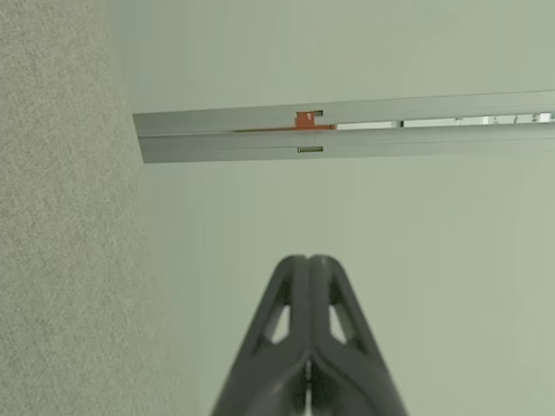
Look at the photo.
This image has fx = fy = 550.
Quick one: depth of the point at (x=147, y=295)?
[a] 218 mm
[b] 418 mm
b
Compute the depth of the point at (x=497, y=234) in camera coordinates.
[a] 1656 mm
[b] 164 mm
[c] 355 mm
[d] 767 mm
d
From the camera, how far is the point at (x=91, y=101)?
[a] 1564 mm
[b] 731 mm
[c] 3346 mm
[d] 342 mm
d
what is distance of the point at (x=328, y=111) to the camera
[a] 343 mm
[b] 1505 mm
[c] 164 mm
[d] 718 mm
d
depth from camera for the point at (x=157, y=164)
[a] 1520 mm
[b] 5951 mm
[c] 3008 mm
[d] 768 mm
d
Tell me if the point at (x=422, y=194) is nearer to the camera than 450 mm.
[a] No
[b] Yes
a
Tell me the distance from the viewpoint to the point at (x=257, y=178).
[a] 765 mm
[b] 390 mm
a
